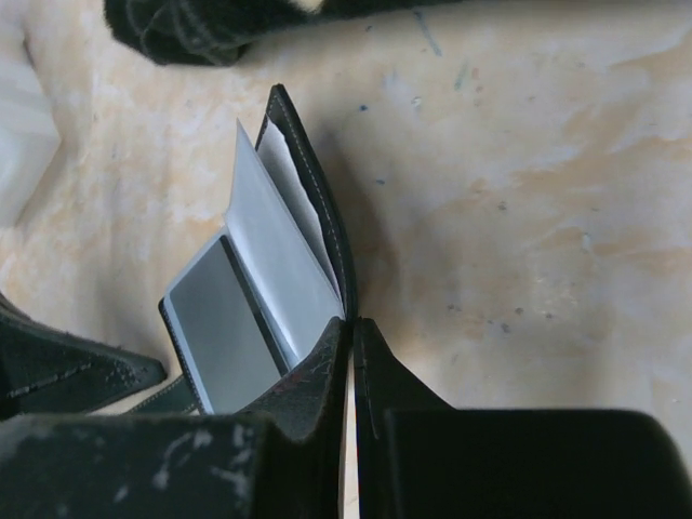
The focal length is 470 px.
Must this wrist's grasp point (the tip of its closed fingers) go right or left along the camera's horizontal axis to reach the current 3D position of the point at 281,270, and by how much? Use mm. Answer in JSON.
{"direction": "left", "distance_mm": 29}

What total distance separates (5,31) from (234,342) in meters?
0.368

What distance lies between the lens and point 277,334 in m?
0.203

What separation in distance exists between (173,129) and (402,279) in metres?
0.177

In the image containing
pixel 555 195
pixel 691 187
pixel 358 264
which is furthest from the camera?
pixel 358 264

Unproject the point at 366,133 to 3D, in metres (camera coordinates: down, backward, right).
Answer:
(-0.054, -0.200, 0.009)

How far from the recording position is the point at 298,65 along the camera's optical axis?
0.225 m

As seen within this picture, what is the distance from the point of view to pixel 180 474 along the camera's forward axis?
0.032 m

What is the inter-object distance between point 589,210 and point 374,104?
0.321 feet

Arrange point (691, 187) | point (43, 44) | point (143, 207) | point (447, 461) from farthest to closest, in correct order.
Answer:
point (43, 44)
point (143, 207)
point (691, 187)
point (447, 461)

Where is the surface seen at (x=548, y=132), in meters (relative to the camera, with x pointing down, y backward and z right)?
(-0.043, -0.157, 0.069)

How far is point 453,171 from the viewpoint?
0.577 ft

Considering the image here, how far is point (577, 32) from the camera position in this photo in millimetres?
153

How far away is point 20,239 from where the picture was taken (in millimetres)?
391

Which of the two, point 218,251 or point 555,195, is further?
point 218,251

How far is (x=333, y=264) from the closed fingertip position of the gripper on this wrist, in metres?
0.024

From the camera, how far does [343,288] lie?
155 mm

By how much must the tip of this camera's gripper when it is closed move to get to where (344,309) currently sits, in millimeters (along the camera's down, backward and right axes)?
(-5, -5, -4)

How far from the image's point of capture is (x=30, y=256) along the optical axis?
377 millimetres

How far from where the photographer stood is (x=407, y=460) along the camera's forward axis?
3.2 centimetres

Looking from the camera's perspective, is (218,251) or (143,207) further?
(143,207)

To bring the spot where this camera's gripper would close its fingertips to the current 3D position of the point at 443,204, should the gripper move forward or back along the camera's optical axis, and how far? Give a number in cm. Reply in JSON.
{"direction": "forward", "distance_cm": 2.9}

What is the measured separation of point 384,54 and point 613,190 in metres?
0.109

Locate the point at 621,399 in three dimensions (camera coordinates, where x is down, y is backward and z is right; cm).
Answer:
(4.3, -13.9, 8.5)

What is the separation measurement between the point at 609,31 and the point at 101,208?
0.307m

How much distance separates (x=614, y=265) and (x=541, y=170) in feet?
0.131
